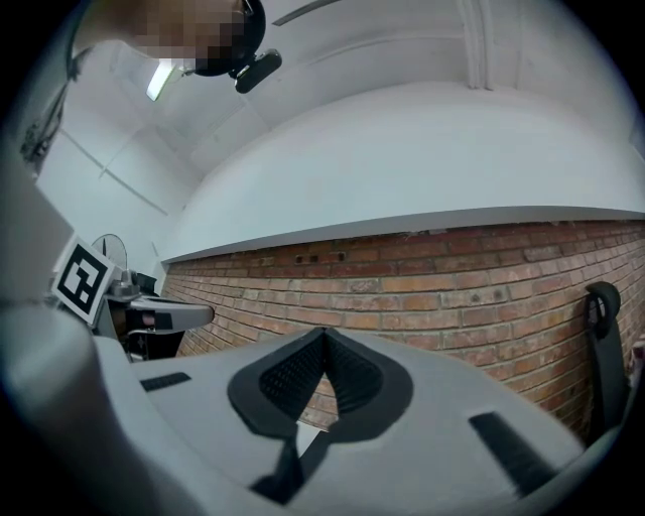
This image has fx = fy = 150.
The depth gap between the point at (336, 237) and the farther point at (310, 171) is 12.2 cm.
The camera sees the point at (417, 327) at a depth of 38.0 cm.
In the comparison between the point at (432, 164) and the point at (441, 347), the closer to the camera is the point at (441, 347).
Of the point at (259, 134) and the point at (338, 202), the lower depth value goes to the point at (338, 202).
